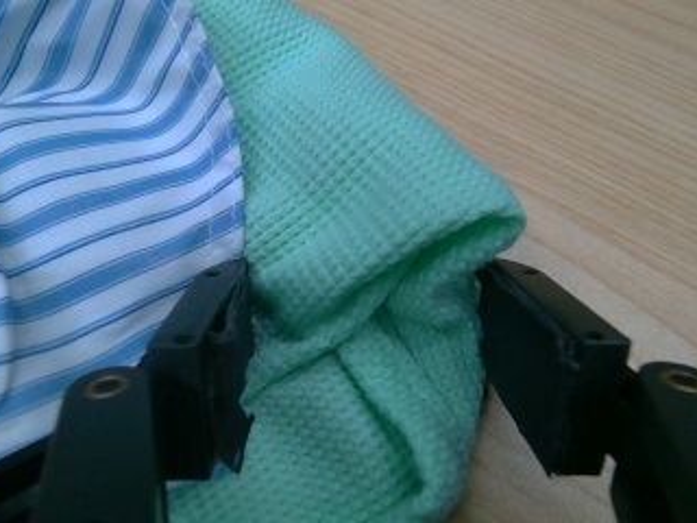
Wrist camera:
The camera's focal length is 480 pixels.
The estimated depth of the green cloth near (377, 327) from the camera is 90 millimeters.
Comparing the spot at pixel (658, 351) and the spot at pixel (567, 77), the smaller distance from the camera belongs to the spot at pixel (658, 351).
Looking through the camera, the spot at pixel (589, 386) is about 65 millimeters away.
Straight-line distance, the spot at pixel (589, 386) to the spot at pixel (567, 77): 115 millimeters.
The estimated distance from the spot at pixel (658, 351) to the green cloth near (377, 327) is 70 millimeters.
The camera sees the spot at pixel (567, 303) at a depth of 73 millimeters.
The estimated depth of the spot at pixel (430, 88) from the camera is 144 millimeters.
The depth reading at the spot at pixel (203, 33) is 107 millimeters.
